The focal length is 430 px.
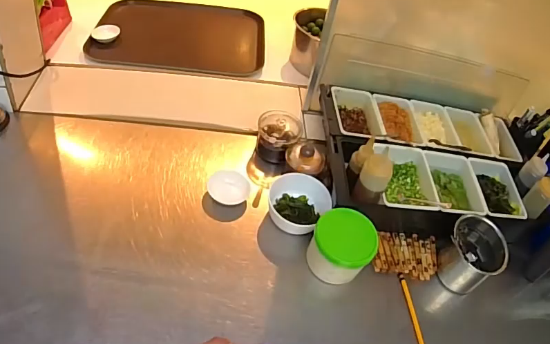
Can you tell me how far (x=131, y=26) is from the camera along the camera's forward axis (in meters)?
1.043

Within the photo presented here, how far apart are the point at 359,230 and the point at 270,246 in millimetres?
149

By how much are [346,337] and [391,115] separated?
0.458 metres

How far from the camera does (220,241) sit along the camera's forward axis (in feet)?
2.182

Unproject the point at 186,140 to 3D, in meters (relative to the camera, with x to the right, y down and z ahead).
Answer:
(-0.165, -0.060, 0.784)

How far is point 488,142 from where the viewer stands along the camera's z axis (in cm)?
83.5

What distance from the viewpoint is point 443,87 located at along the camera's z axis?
0.872 meters

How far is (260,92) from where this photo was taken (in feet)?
3.058

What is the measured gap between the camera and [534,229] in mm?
738

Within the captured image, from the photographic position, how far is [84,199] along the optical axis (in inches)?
25.79

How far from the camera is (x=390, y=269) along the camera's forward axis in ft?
2.252

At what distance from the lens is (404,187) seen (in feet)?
2.469

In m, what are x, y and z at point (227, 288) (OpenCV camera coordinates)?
(-0.067, 0.174, 0.616)

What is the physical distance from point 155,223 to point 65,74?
45.4 centimetres

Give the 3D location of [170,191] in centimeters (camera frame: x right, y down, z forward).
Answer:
(-17.6, 3.3, 70.2)
